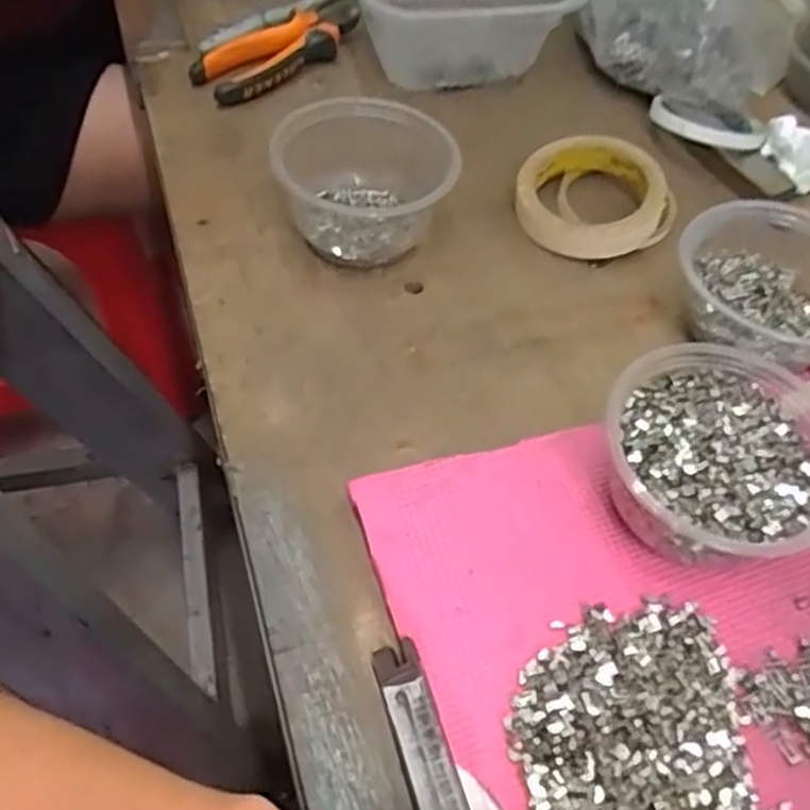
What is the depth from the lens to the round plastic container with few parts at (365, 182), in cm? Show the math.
Opposite edges: (269, 163), (462, 163)
Physical span across the view ≈ 12.3 cm
Apparent span = 462 - 269 = 193 px
Focal length ≈ 820 px
Depth = focal length * physical span / apparent span = 820 * 12.3 / 193 = 52.3 cm
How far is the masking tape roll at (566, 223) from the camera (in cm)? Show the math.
Opposite edges: (514, 203), (676, 203)
Physical span across the view ≈ 11.2 cm
Apparent span = 676 - 514 = 162 px
Depth = focal length * physical span / apparent span = 820 * 11.2 / 162 = 56.7 cm
